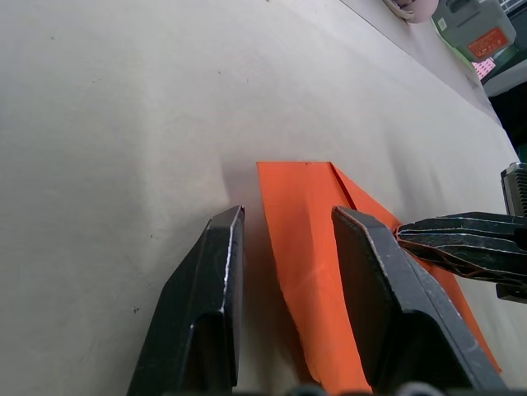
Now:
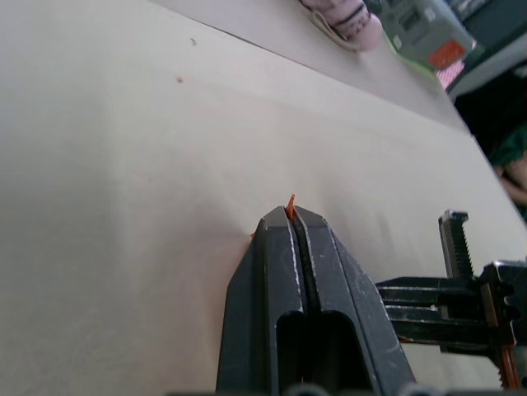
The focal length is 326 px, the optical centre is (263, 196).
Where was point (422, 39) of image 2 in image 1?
[468, 22]
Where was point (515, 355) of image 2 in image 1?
out of view
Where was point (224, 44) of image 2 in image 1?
out of view
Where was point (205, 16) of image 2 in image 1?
out of view
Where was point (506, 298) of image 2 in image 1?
out of view
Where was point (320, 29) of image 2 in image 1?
out of view
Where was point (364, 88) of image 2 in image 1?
[414, 58]
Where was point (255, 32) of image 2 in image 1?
out of view
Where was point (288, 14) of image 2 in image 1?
out of view
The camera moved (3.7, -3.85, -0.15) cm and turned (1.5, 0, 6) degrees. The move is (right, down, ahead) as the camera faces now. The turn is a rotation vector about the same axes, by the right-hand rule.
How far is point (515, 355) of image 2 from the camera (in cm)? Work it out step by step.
In image 1: out of view, so can't triangulate
Depth by eye ~ 14.2 cm
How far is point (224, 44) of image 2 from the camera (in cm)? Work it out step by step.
In image 1: out of view, so can't triangulate
Depth by eye ~ 22.5 cm
